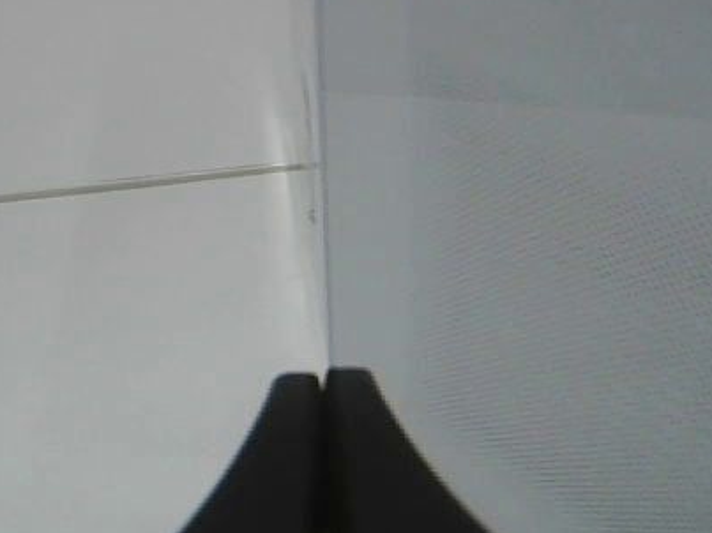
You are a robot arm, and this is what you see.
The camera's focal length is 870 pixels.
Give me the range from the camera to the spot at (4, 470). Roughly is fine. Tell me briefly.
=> It's roughly 16 in from the lens.
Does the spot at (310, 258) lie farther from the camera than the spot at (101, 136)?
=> no
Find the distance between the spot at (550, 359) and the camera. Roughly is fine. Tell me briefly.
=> Estimated at 10 in.
